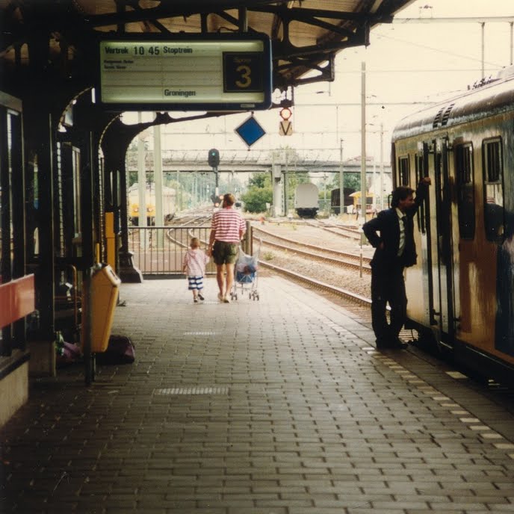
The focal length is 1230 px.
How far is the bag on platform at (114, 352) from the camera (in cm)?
1175.0
